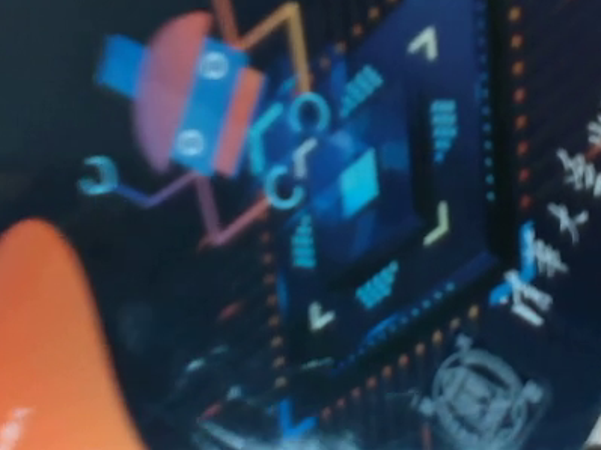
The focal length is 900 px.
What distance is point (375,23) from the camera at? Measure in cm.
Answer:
Looks like 15.4cm.
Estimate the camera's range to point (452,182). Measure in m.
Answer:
I'd estimate 0.157m.
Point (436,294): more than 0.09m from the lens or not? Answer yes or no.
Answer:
yes
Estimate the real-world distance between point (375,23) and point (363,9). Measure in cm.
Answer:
The distance is about 0.3cm.
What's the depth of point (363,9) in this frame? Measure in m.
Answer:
It's 0.154m away.
